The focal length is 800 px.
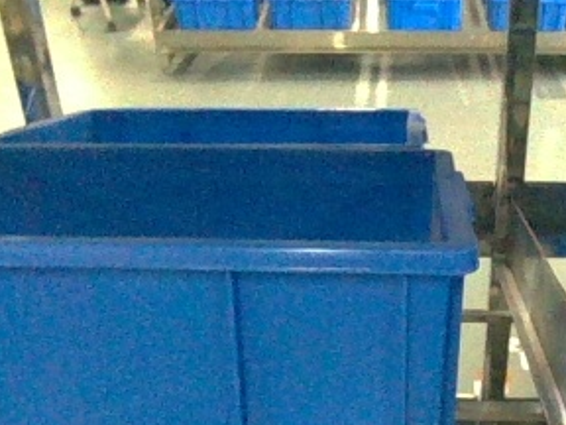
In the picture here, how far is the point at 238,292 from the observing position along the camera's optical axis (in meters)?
0.463

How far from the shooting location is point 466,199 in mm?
551

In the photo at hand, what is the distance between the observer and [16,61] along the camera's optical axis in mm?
1112

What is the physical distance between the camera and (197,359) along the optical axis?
48.0cm

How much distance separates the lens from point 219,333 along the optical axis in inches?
18.54

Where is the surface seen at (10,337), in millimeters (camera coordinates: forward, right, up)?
(498, -159, -75)

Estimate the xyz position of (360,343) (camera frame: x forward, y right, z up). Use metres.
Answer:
(0.461, 0.045, -0.077)

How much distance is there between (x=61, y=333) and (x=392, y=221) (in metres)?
0.367

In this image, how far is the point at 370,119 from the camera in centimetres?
102.6

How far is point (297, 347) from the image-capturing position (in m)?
0.469

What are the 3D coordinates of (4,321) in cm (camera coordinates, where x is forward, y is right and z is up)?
(49.5, -16.0, -6.5)

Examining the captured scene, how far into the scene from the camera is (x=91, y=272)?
0.474 metres

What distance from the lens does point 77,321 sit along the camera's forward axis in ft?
1.595
